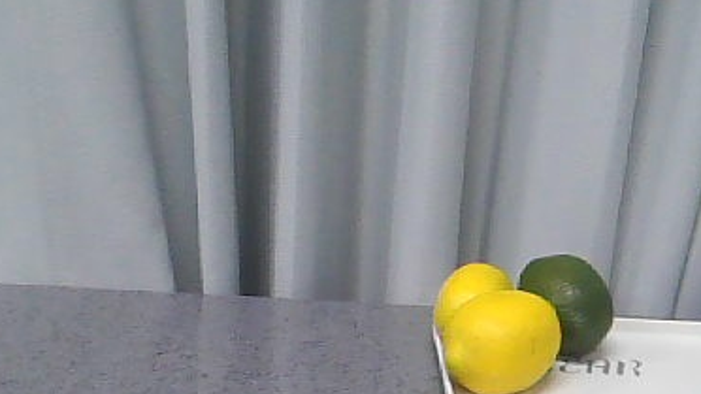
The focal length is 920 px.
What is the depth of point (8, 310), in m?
0.665
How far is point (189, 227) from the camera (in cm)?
74.3
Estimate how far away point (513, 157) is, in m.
0.739
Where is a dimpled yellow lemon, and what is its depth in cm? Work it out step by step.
Pixel: (504, 334)
Endpoints: (445, 349), (560, 336)
Span in pixels = √((560 − 445)² + (349 − 336)²) = 116 px
True span ≈ 7.3 cm
Depth = focal length × true span ÷ span in pixels = 920 × 7.3 ÷ 116 = 57.9 cm
